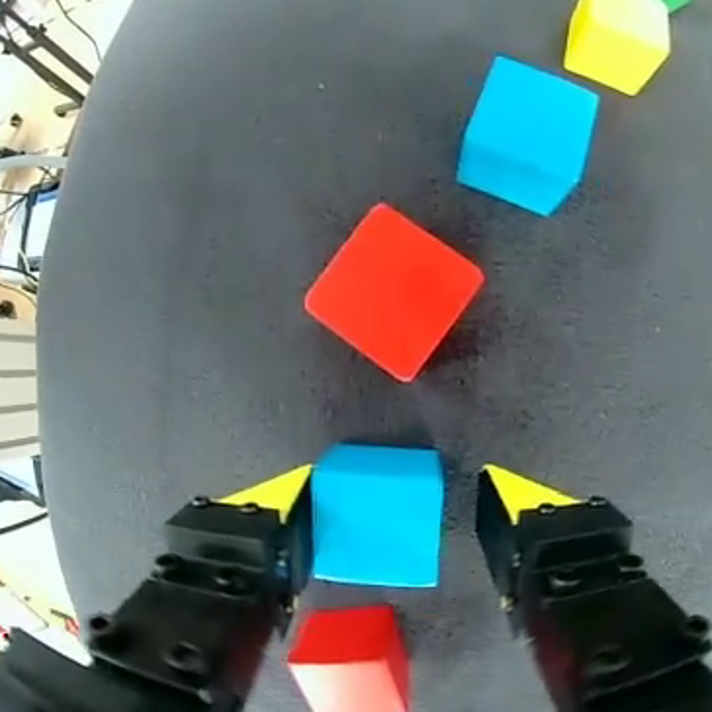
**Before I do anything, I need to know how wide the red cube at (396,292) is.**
30 millimeters

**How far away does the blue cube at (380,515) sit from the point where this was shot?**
85 millimeters

